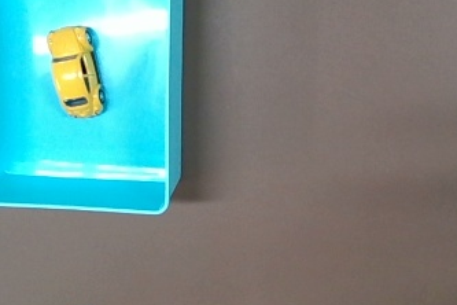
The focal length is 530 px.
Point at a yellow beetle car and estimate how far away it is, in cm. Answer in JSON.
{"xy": [76, 73], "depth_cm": 59.5}
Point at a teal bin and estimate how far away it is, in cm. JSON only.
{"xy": [56, 194], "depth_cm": 59.1}
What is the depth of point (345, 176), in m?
0.65
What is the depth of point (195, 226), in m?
0.66
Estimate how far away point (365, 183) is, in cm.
64.7
